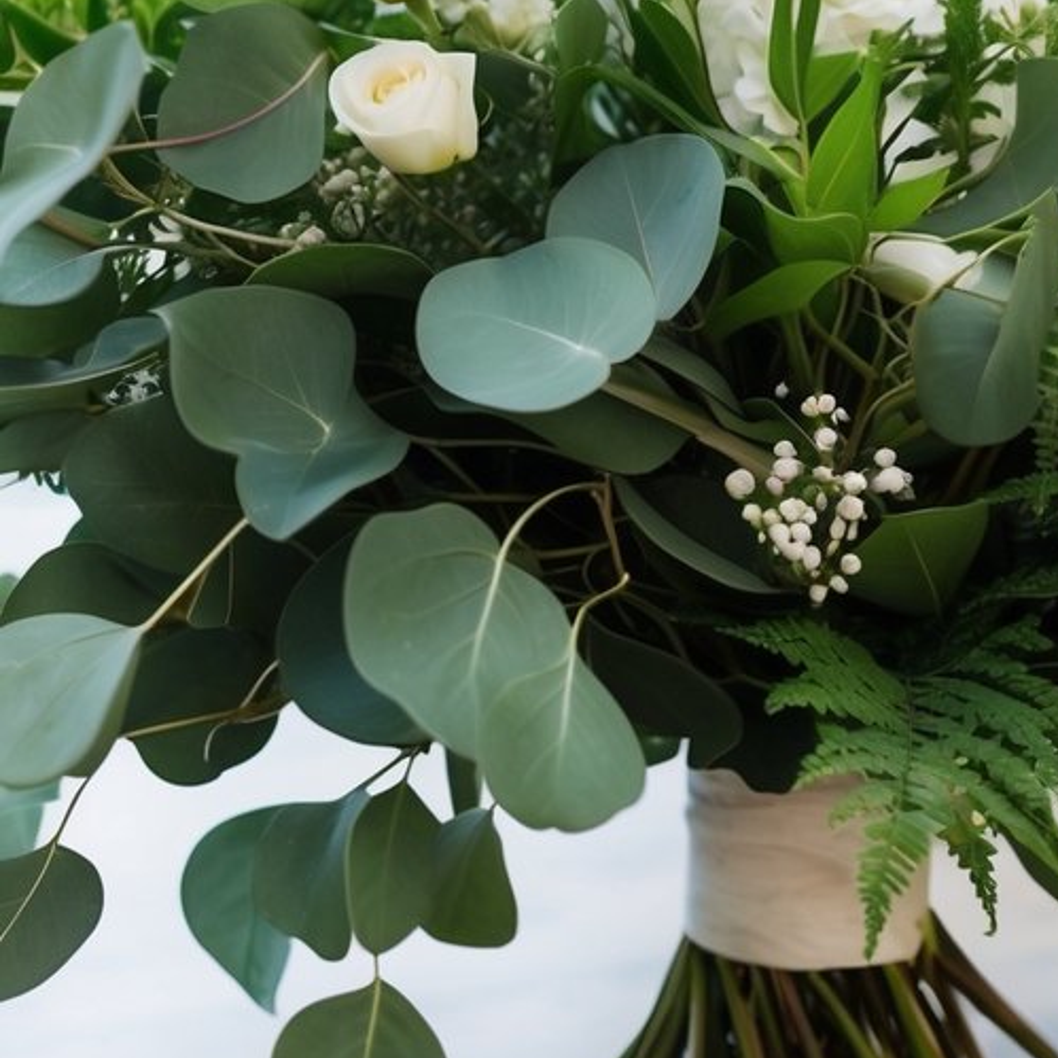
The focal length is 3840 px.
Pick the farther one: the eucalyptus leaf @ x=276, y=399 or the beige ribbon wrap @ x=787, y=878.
beige ribbon wrap
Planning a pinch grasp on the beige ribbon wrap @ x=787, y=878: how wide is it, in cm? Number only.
5.4
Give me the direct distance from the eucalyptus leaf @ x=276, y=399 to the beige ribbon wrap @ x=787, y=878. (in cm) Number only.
22.5
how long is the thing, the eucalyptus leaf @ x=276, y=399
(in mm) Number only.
56
